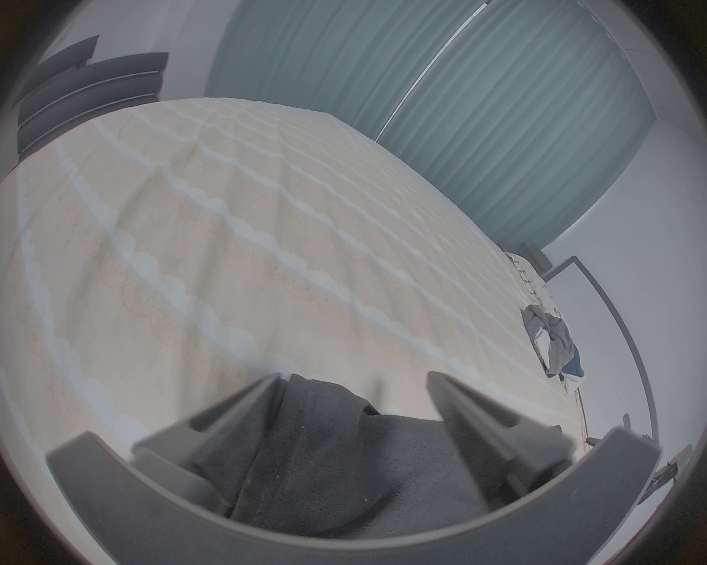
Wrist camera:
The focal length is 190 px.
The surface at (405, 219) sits 344 millimetres from the camera.
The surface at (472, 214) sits 1302 millimetres from the camera.
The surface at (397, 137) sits 1085 millimetres from the camera.
